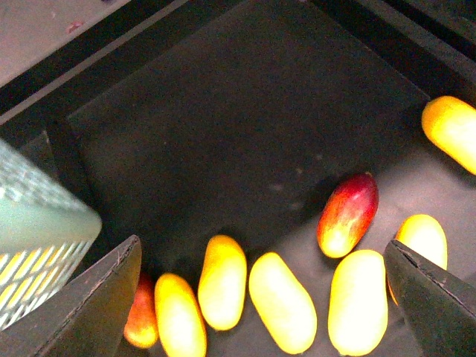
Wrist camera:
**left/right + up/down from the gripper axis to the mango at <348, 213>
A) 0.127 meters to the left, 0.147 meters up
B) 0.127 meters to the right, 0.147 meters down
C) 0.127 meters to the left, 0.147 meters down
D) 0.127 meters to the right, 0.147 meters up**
B

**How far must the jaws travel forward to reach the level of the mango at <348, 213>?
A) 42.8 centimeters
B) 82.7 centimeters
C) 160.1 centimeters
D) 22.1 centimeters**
D

